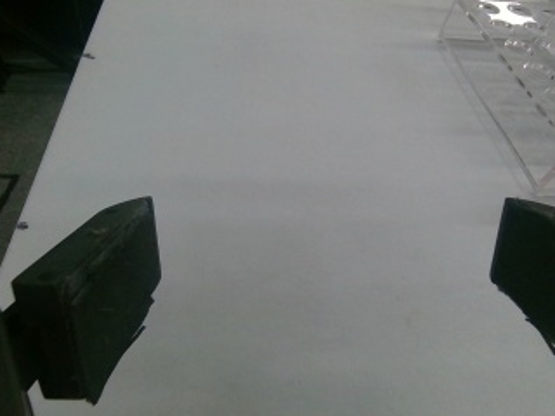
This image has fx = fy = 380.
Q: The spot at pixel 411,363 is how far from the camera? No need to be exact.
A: 5 inches.
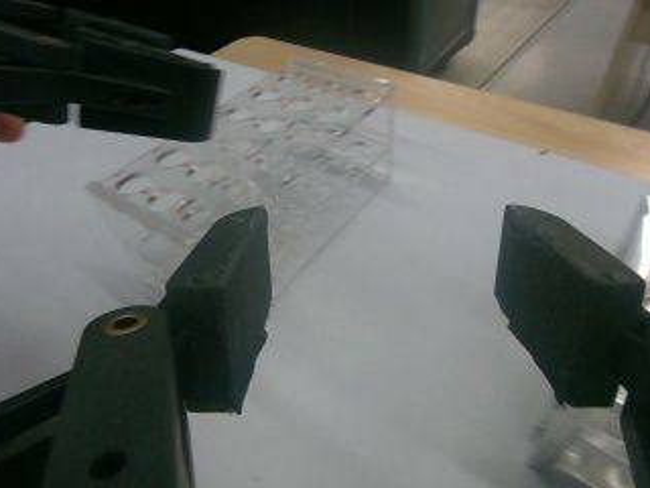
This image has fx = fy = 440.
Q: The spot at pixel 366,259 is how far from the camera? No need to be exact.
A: 10 inches.
